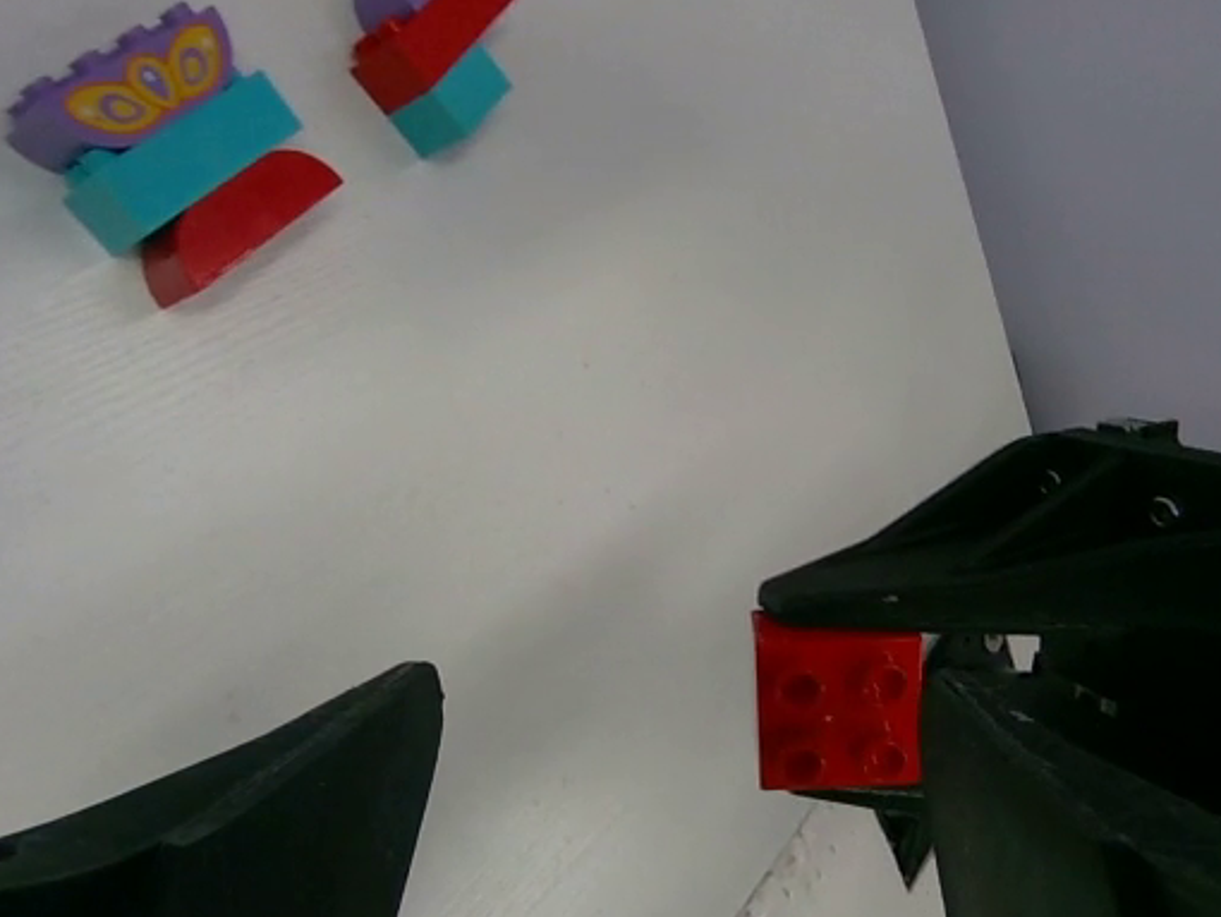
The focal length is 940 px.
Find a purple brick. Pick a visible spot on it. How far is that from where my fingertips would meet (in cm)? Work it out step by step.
Where the fingertips would meet: at (671, 686), depth ≈ 14.9 cm
Purple brick: at (118, 96), depth ≈ 25.1 cm
Ahead = object depth - fingertip depth = 25.1 - 14.9 = 10.2 cm
Right of the fingertips ≈ -15.4 cm
Down from the fingertips ≈ -14.8 cm
Straight-line distance = √(ahead² + right² + down²) = √(10.2² + (-15.4)² + (-14.8)²) = 23.7 cm
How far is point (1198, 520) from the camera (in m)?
0.179
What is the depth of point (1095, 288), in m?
0.703
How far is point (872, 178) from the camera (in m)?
0.577
